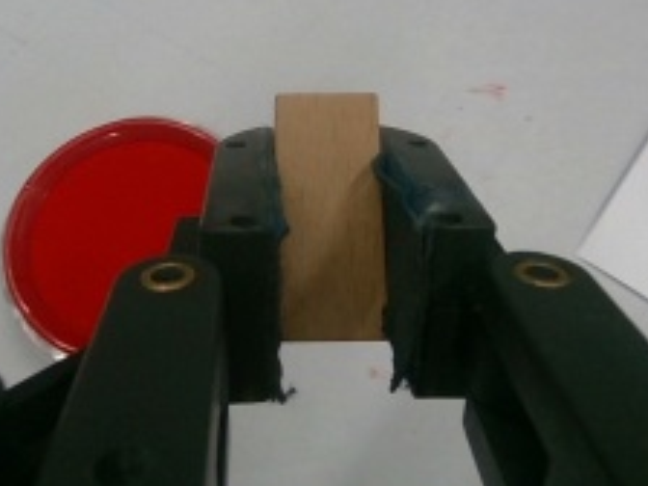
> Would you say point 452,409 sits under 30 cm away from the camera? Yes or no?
yes
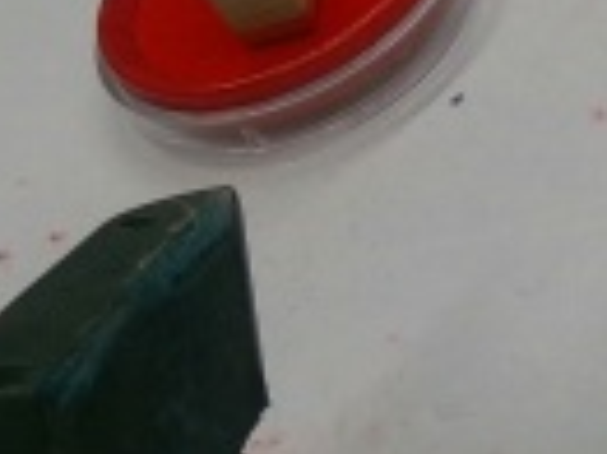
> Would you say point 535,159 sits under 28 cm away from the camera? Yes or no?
yes
